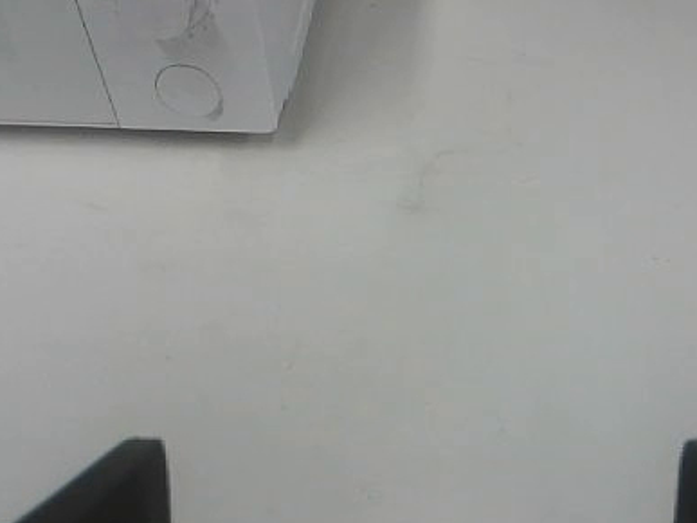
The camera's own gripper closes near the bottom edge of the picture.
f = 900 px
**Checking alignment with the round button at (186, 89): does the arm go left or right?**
left

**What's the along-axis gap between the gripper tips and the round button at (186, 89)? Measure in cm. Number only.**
41.2

